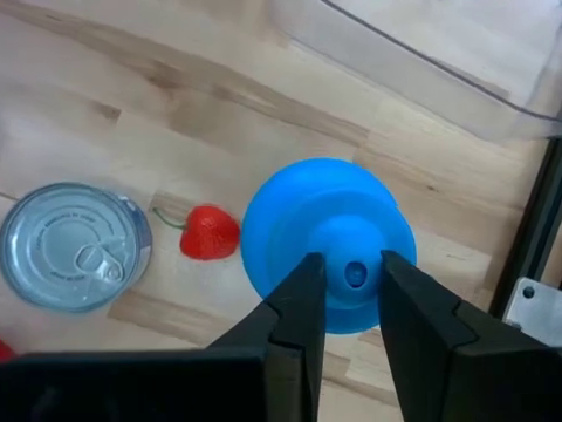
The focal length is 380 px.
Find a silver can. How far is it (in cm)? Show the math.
Location: (73, 247)
Edge pixels: (56, 309), (90, 186)
Size in the image = √((90 − 56)² + (309 − 186)²) = 128 px
Physical size ≈ 8.2 cm
Distance from the camera = focal length × physical size ÷ size in the image = 380 × 8.2 ÷ 128 = 24.3 cm
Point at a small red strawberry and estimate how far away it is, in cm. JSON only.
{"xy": [208, 232], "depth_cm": 25.6}
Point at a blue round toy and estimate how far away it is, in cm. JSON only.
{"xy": [327, 239], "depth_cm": 10.9}
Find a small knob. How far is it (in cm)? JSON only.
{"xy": [355, 276], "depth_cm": 10.3}
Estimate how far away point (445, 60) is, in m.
0.305
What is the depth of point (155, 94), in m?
0.278
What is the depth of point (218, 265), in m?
0.286
